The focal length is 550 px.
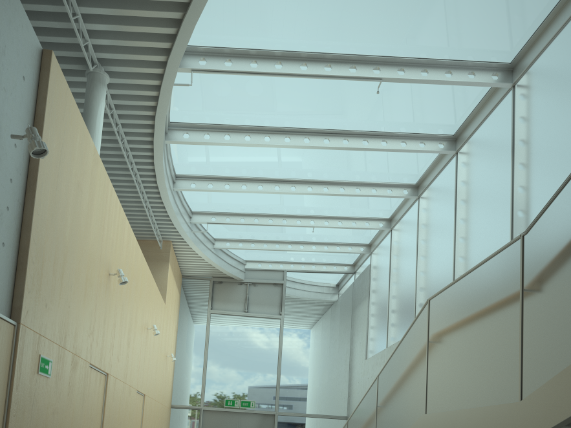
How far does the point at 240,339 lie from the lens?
14.5 metres

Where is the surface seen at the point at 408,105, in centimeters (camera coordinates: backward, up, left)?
(-845, 143, -170)

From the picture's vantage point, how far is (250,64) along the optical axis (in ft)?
24.8

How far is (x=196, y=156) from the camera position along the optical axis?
9.76m

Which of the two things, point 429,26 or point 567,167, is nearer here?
point 567,167

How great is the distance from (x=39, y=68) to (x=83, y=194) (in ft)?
4.03

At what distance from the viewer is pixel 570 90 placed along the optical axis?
20.7ft

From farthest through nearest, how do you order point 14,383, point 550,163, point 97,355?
point 550,163, point 97,355, point 14,383

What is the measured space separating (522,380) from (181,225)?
8862mm

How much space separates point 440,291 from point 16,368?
3.30 meters

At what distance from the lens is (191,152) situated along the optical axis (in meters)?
9.61

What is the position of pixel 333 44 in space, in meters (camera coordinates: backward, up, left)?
(-7.27, 1.87, -0.55)

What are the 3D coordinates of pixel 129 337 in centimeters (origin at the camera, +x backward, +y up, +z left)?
(-771, -171, 224)

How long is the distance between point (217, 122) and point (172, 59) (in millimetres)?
2261

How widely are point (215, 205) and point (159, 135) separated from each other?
3.83m

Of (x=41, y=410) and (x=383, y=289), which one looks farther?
(x=383, y=289)

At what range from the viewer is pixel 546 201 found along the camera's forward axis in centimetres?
627

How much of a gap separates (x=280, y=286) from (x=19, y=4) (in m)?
11.7

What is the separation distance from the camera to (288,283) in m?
15.2

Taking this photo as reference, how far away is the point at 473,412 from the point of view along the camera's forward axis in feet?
11.5

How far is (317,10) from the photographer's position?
22.2 feet

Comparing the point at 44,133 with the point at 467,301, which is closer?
the point at 467,301

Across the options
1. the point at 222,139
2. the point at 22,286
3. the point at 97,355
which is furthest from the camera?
the point at 222,139
